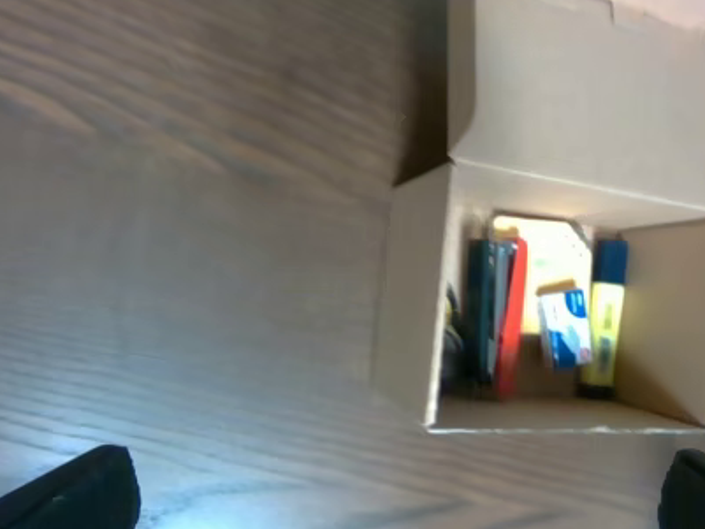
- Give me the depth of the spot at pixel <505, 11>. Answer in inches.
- 12.5 inches
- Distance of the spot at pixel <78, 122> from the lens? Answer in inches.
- 13.2 inches
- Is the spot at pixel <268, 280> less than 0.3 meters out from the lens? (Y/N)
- N
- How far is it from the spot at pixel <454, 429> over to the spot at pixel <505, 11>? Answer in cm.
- 23.1 centimeters
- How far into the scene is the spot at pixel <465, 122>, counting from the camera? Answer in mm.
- 277 millimeters
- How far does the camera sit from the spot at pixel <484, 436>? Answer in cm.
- 39.5 centimeters
